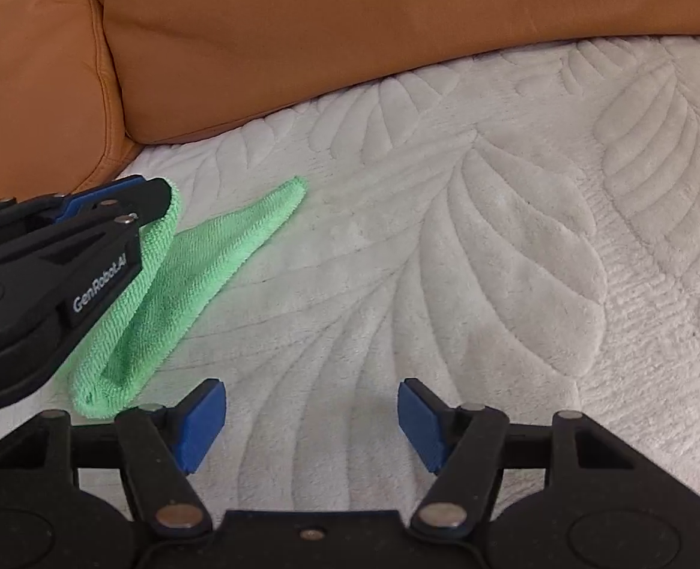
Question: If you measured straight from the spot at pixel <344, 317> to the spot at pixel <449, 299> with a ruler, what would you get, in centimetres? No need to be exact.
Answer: 5 cm

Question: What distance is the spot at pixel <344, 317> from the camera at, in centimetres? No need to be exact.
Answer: 20 cm

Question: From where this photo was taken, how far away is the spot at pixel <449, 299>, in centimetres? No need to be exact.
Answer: 19 cm

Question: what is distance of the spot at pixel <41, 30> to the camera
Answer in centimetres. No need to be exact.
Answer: 34 cm

